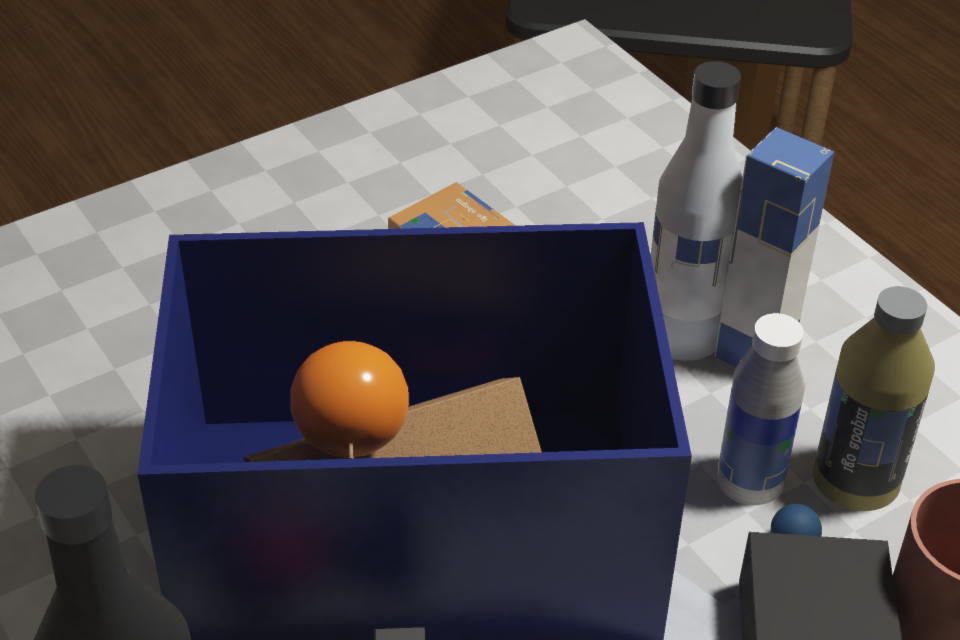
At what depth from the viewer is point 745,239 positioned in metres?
1.094

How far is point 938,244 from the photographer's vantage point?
7.970ft

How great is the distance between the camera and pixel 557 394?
43.92 inches

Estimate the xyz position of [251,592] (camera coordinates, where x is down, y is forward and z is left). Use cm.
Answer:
(15.9, 93.5, 13.3)

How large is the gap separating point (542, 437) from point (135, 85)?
5.836ft

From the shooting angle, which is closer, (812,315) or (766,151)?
(766,151)

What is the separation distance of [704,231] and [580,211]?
0.730ft

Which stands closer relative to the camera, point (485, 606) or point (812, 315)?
point (485, 606)

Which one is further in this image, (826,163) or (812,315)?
(812,315)

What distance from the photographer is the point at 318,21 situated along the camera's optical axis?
112.50 inches

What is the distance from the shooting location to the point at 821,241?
127.6cm

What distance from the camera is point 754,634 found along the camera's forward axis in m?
0.939

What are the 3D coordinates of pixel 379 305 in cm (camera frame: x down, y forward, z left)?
(-0.9, 104.9, 6.6)

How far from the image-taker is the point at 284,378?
109.0 centimetres

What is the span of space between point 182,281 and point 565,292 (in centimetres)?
24.7

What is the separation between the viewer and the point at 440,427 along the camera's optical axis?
991mm

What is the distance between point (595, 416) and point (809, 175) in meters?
0.227
